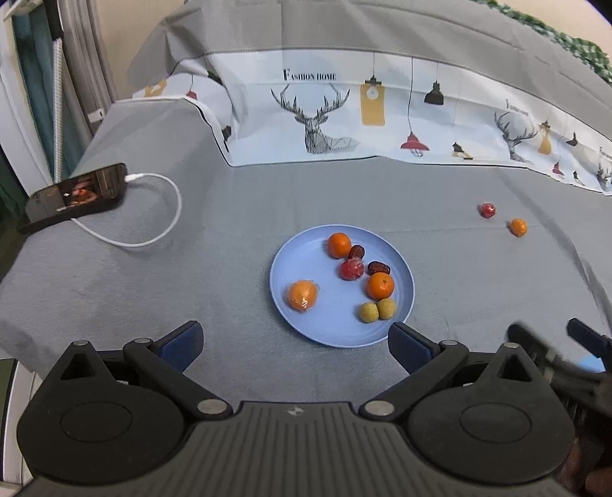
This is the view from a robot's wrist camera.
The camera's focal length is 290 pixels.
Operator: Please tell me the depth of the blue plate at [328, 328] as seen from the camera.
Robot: approximately 348 mm
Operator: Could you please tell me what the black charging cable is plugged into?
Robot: The cable is white; it's plugged into the phone.
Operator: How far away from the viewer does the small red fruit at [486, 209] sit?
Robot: approximately 480 mm
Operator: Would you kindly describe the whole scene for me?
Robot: A surface covered with a grey sheet holds a light blue plate with small orange, red, brown and yellowish fruit-like items on it. Two more small round items, one red and one orange, lie on the sheet to the right, and a phone with a white cable is on the left. Behind them is a white printed band with deer and hanging lamps, and black gripper parts fill the bottom of the view.
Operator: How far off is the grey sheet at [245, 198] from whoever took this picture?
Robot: approximately 498 mm
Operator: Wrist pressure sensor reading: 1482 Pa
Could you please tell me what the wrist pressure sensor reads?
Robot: 1482 Pa
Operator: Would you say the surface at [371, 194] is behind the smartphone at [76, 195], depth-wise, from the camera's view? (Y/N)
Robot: Y
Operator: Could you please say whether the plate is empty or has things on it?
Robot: It has things on it.
